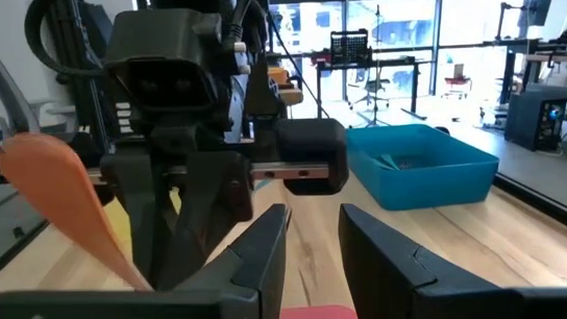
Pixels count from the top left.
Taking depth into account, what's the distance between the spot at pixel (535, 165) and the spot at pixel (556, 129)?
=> 0.56 metres
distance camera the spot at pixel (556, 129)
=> 2.91 metres
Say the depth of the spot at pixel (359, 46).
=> 3.65 metres
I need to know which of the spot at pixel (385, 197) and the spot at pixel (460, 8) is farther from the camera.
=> the spot at pixel (460, 8)
